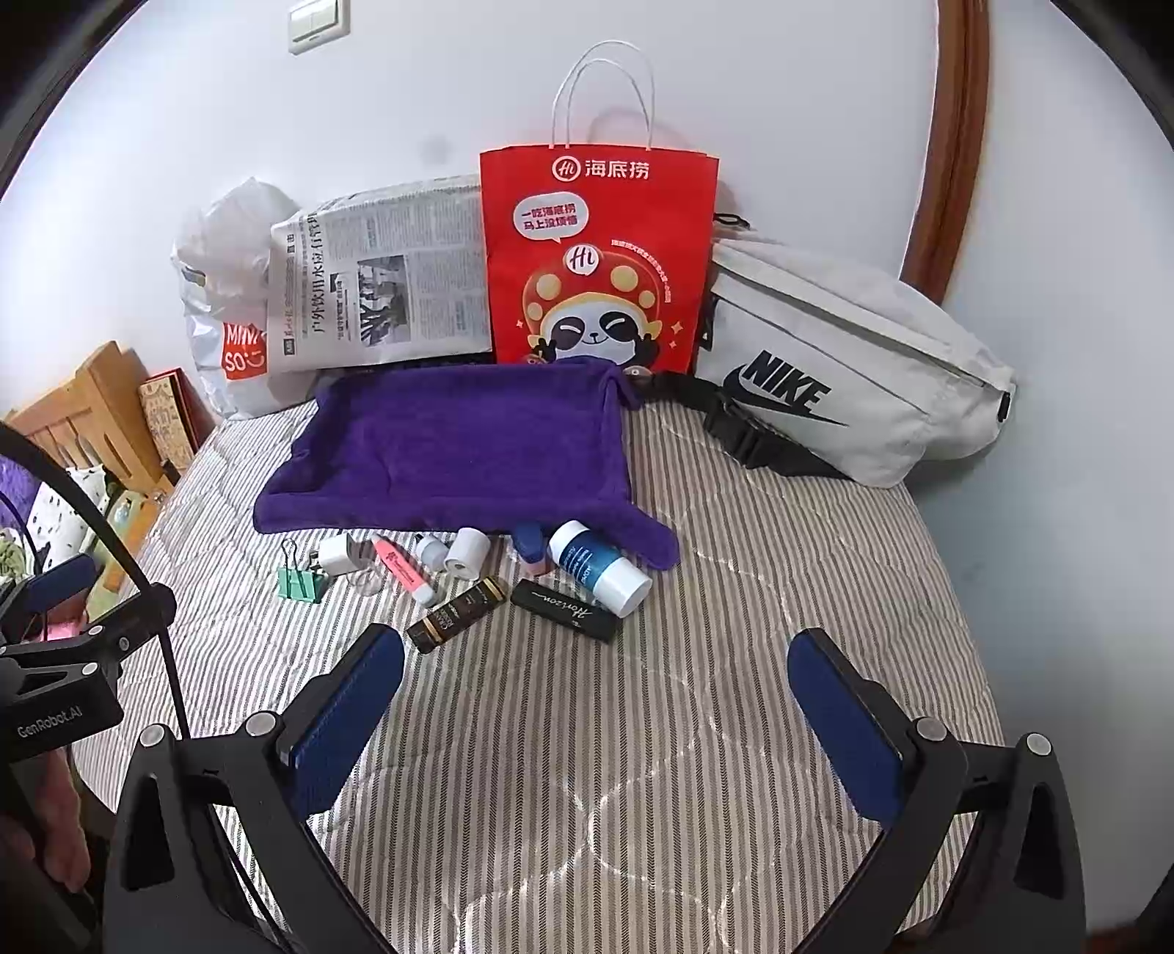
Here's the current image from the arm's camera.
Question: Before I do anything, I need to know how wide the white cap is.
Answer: 3.4 centimetres

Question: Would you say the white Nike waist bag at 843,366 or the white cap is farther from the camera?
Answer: the white Nike waist bag

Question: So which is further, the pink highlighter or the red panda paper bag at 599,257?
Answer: the red panda paper bag

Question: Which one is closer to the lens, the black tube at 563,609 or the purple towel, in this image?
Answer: the black tube

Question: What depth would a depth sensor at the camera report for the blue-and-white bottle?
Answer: 31.1 centimetres

